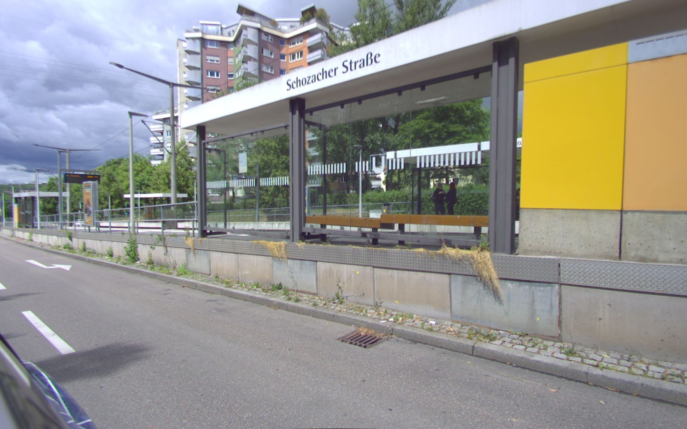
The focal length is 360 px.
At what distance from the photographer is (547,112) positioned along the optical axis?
148 inches

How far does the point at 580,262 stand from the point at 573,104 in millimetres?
1564

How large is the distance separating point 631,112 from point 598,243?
1239mm

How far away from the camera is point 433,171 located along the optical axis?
125 ft

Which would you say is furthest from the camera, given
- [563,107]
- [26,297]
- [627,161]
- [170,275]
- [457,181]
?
[457,181]

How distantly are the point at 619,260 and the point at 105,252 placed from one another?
51.1 ft

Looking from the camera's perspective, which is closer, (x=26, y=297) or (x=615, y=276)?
(x=615, y=276)

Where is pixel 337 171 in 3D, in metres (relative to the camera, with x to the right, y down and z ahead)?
(-0.02, -0.67, 5.87)

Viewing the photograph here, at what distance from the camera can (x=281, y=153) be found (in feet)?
124

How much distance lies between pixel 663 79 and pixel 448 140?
29.3 m

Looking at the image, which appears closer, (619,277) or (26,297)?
(619,277)

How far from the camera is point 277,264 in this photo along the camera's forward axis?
22.1 feet

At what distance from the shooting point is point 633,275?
10.8 ft

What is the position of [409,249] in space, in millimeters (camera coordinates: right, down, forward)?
(974, 482, 4892)

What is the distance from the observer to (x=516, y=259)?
395 cm

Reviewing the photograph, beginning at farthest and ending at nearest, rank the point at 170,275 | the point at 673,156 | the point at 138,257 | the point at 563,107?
the point at 138,257 → the point at 170,275 → the point at 563,107 → the point at 673,156

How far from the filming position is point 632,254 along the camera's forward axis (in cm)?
336

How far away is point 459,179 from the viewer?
15936mm

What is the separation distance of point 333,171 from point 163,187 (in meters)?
50.7

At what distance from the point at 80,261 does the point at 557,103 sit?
1569cm

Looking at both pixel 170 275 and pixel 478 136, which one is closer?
pixel 170 275

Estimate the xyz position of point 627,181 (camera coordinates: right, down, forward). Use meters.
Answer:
(2.73, -0.30, 3.37)

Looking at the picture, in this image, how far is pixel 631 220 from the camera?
3365 mm
